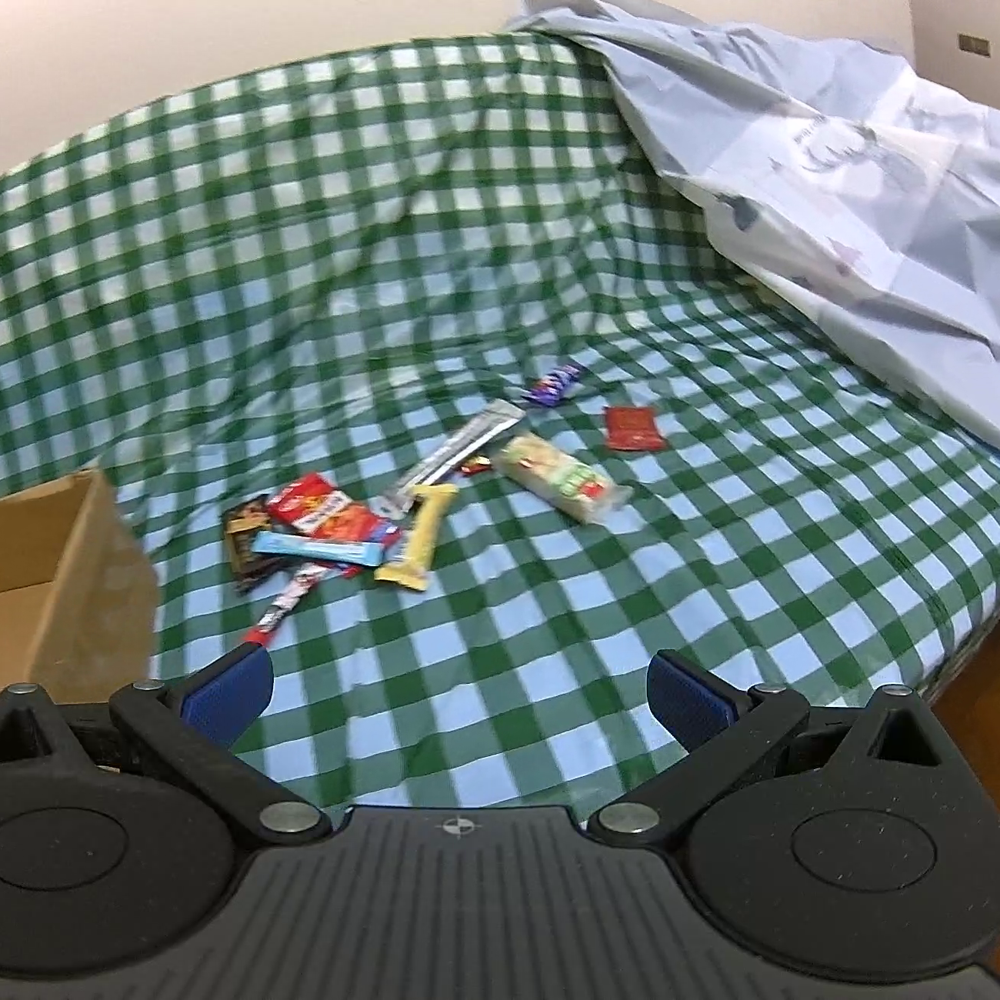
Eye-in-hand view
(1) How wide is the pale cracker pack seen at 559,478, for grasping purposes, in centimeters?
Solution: Side to side, the width of the pale cracker pack seen at 559,478 is about 4.5 centimeters.
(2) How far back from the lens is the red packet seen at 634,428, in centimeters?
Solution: The depth of the red packet seen at 634,428 is 55.1 centimeters.
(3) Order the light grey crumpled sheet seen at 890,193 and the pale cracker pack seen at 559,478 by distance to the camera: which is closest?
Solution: Of the light grey crumpled sheet seen at 890,193 and the pale cracker pack seen at 559,478, the one in front from the camera's view is the pale cracker pack.
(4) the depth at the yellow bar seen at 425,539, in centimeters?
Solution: The distance from the camera to the yellow bar seen at 425,539 is 44.8 centimeters.
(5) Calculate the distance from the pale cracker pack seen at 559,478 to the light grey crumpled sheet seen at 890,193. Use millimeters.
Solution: From the pale cracker pack seen at 559,478 to the light grey crumpled sheet seen at 890,193 it is 701 millimeters.
